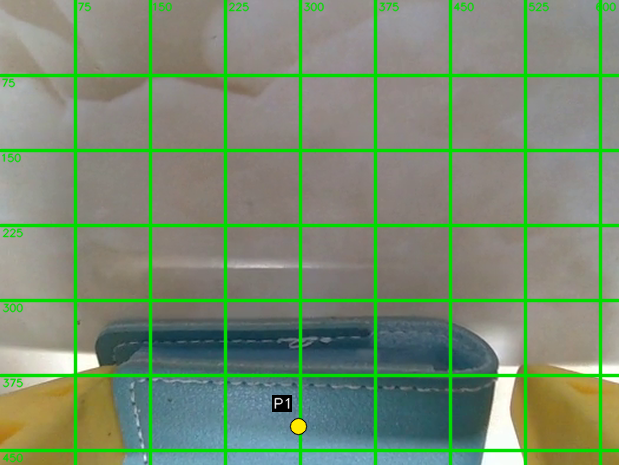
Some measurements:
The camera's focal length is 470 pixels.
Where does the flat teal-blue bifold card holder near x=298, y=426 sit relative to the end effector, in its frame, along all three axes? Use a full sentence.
I can touch the flat teal-blue bifold card holder near x=298, y=426 with my fingertips by moving 0.5 cm left, 0.0 cm down and 0.9 cm back.
